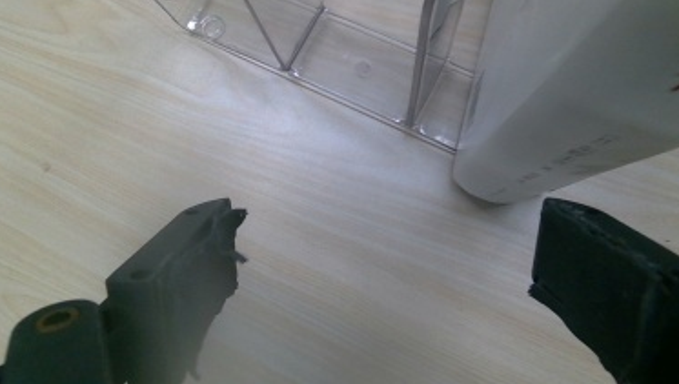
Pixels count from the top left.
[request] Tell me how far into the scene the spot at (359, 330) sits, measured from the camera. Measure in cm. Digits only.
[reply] 21.0
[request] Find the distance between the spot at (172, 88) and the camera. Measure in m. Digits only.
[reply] 0.250
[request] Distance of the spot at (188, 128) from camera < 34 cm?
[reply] Yep
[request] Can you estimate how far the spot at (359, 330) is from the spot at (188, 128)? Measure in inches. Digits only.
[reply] 6.2
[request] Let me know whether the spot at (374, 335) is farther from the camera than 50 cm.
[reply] Nope
